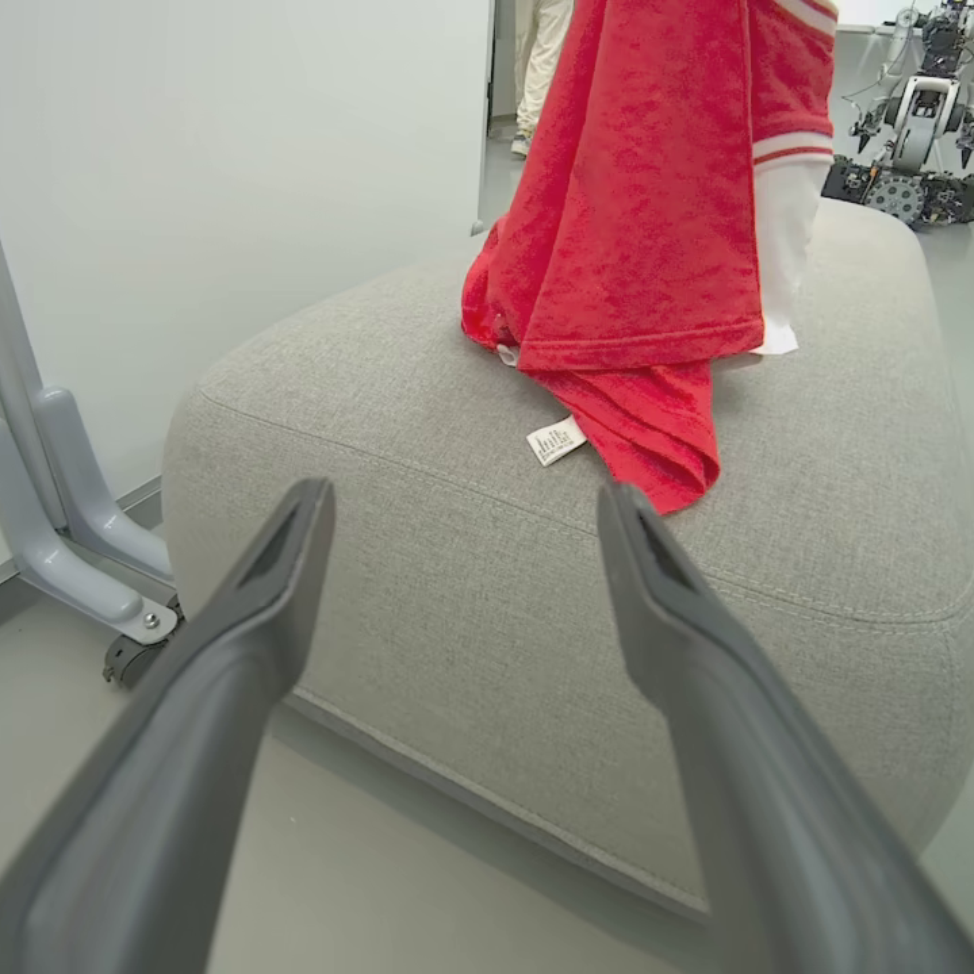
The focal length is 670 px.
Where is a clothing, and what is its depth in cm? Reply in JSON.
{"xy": [648, 204], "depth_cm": 35.3}
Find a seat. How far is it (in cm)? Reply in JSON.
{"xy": [528, 570], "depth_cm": 36.6}
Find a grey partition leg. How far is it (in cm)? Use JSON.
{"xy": [26, 516], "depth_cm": 67.1}
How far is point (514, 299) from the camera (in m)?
0.41
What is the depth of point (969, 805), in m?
0.58
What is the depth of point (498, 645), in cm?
38.0
